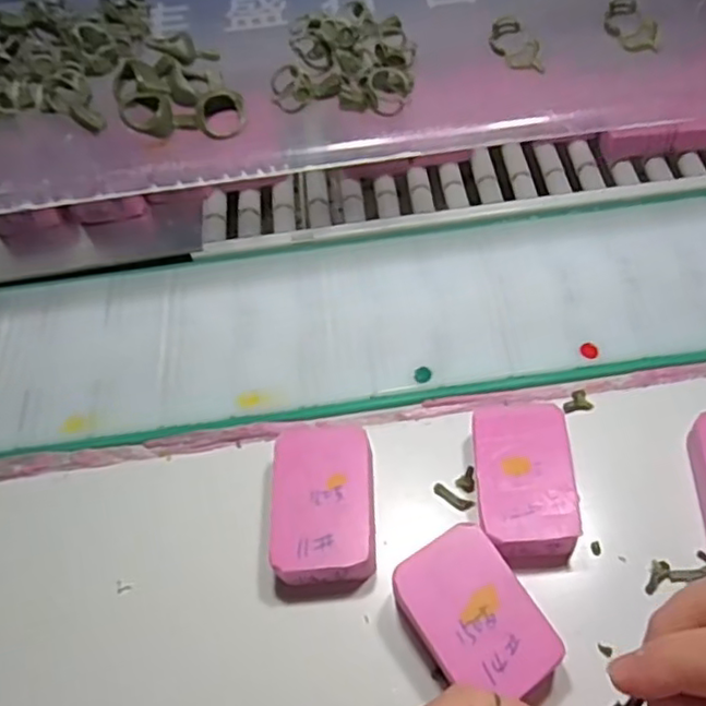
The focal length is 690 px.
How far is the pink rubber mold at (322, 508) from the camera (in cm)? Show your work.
Opposite edges: (317, 426), (322, 589)
Physical size ≈ 7.9 cm
Size in the image = √((322 − 317)² + (589 − 426)²) = 163 px
Distance = focal length × physical size / size in the image = 690 × 7.9 / 163 = 33.4 cm
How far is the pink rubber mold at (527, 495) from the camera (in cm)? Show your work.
Opposite edges: (517, 404), (535, 568)
Physical size ≈ 8.1 cm
Size in the image = √((535 − 517)² + (568 − 404)²) = 165 px
Distance = focal length × physical size / size in the image = 690 × 8.1 / 165 = 33.9 cm
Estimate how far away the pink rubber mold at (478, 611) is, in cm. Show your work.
Opposite edges: (424, 546), (530, 698)
Physical size ≈ 8.1 cm
Size in the image = √((530 − 424)² + (698 − 546)²) = 185 px
Distance = focal length × physical size / size in the image = 690 × 8.1 / 185 = 30.2 cm
